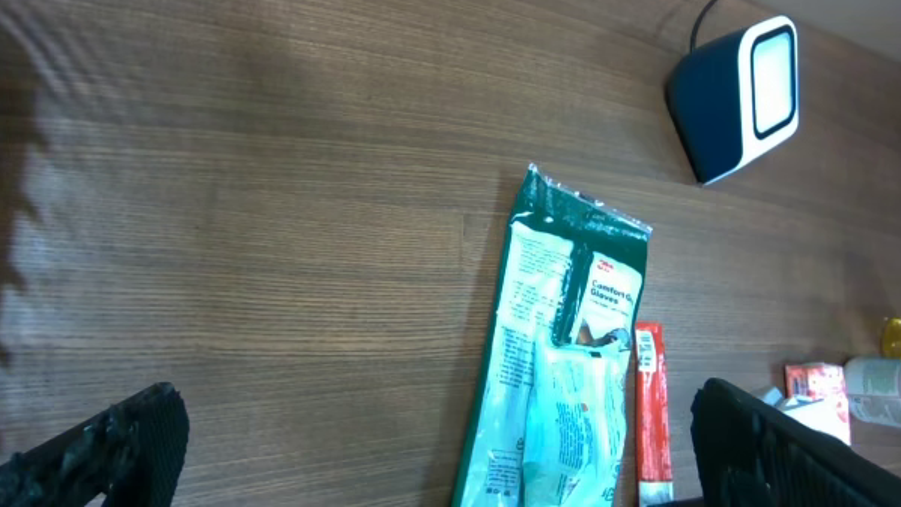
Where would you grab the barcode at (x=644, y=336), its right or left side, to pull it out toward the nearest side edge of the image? Right.
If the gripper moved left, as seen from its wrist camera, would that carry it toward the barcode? No.
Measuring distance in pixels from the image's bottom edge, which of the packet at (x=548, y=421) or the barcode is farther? The barcode.
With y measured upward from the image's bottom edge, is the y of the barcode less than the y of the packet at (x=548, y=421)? No.
